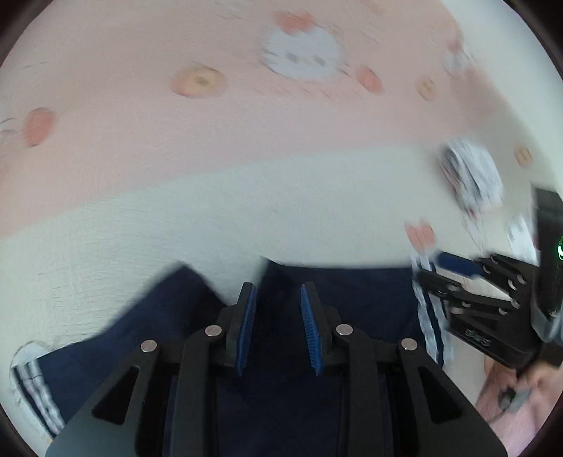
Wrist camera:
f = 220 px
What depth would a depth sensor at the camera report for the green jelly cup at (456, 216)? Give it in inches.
Can't see any green jelly cup.
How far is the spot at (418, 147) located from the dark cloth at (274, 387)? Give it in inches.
16.2
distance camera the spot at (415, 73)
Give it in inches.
13.0
